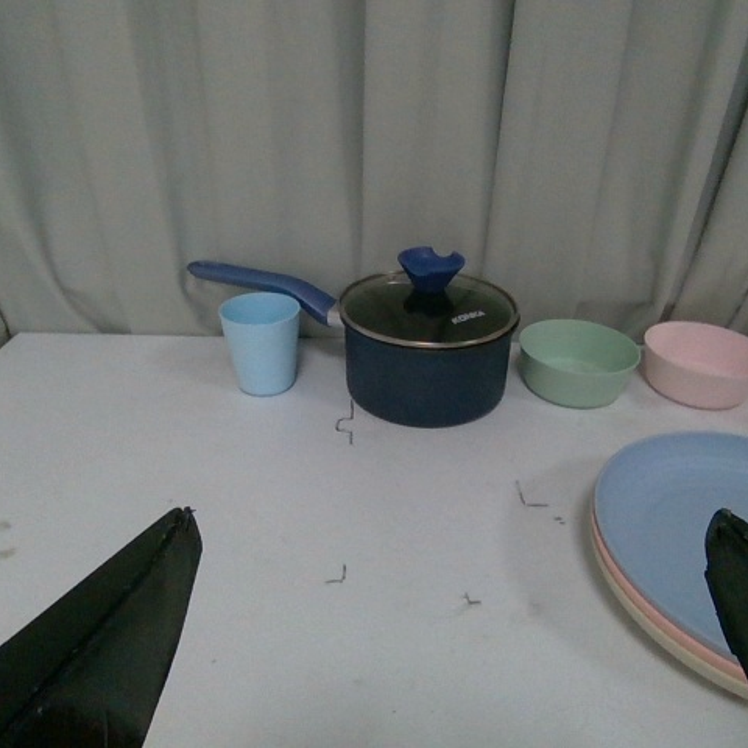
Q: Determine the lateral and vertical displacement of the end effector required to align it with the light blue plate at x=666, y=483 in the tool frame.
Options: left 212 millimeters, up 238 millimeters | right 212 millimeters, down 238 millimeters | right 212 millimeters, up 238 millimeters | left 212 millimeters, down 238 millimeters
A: right 212 millimeters, down 238 millimeters
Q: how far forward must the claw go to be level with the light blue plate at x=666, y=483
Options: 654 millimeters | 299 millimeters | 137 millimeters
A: 299 millimeters
